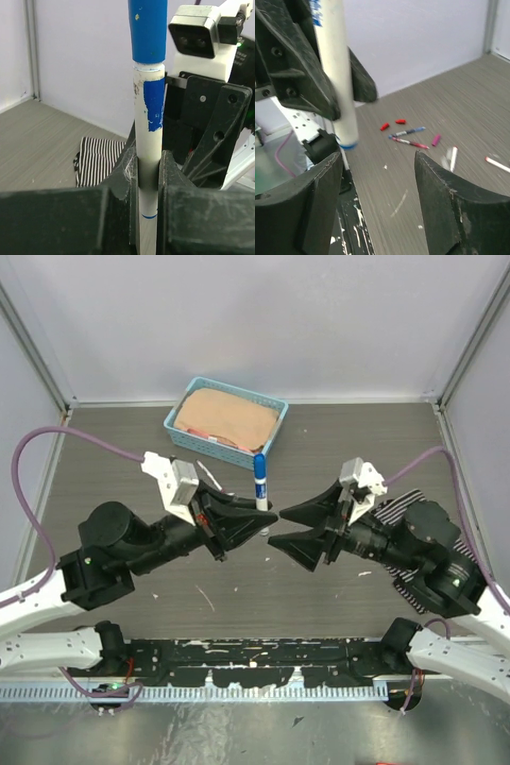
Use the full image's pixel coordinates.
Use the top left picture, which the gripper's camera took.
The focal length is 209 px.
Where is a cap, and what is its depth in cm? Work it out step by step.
Pixel: (148, 32)
Opposite edges: (131, 32), (166, 32)
Size in the image = 166 − 131 = 35 px
Actual size ≈ 1.4 cm
Depth = focal length × actual size ÷ size in the image = 209 × 1.4 ÷ 35 = 8.4 cm
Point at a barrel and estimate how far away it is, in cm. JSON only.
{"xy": [150, 132], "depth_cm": 10.6}
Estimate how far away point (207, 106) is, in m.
0.196
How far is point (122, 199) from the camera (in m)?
0.062
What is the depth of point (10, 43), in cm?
73.0
